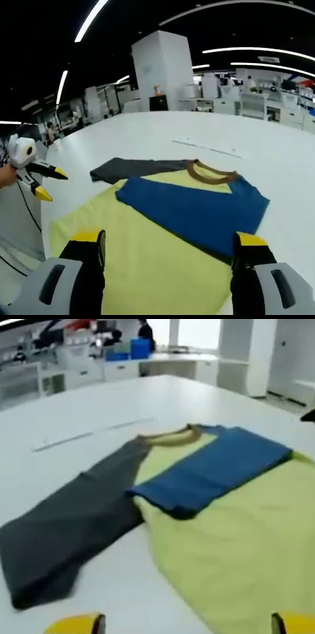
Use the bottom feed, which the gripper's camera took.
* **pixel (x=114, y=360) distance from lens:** 102.2 in
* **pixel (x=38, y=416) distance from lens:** 26.3 in
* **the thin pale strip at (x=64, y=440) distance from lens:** 19.0 in
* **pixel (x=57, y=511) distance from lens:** 11.1 in
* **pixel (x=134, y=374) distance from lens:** 96.6 in
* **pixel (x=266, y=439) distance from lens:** 17.3 in
